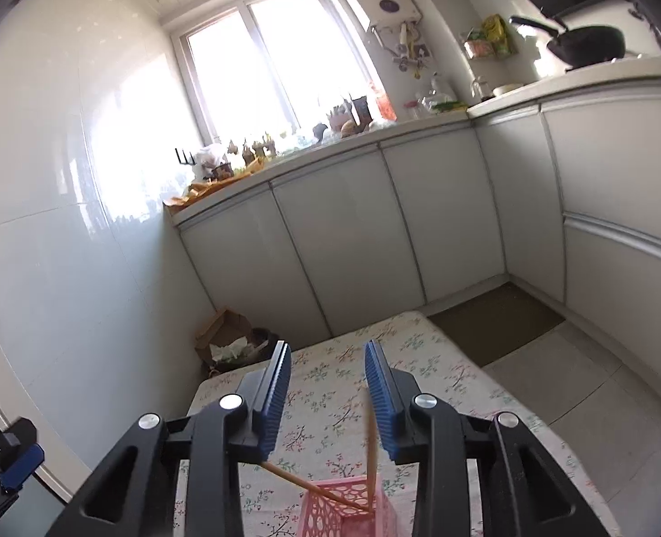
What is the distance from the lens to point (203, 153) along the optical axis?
134.5cm

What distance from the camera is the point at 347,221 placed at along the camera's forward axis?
968 millimetres

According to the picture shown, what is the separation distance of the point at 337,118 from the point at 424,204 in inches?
29.68

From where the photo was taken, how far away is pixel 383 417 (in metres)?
0.077

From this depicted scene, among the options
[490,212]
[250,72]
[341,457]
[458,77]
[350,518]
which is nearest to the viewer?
[350,518]

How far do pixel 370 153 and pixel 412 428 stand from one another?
95.5 centimetres

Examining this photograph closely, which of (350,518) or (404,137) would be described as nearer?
(350,518)

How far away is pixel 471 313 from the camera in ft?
3.384

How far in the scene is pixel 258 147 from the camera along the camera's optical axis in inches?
56.41

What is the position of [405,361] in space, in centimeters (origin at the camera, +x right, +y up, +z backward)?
(14.0, -17.2, -48.6)

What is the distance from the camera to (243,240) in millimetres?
973

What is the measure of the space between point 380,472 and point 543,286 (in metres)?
0.896

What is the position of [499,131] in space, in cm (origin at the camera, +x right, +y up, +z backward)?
(57.5, 47.6, -73.9)

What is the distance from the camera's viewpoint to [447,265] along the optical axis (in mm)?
1035

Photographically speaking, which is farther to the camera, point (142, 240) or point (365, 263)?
point (365, 263)

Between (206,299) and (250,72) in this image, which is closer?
(206,299)

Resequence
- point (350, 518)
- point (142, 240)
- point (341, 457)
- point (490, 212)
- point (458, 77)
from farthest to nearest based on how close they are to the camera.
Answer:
point (458, 77) → point (490, 212) → point (142, 240) → point (341, 457) → point (350, 518)

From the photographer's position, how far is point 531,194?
0.718 metres

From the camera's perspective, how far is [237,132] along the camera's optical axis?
1.467 meters

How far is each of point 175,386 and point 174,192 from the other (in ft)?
2.548

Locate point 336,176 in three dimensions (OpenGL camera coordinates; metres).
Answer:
(0.020, 0.318, -0.924)

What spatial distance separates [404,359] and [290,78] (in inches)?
64.68

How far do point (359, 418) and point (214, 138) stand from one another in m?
1.671
